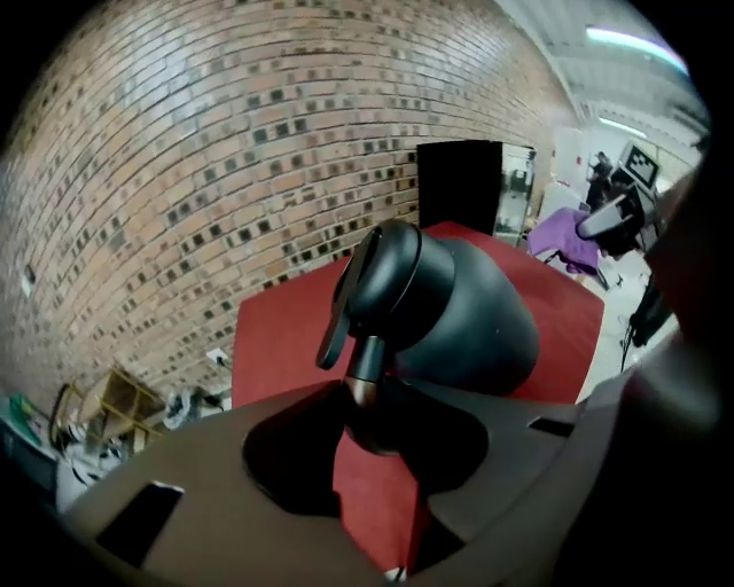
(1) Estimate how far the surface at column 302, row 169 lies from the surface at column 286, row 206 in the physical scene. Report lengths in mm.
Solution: About 151mm
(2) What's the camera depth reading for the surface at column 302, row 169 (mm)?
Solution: About 533mm
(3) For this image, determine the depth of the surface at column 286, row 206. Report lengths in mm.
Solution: About 582mm
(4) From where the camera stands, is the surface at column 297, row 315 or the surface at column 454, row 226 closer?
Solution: The surface at column 297, row 315
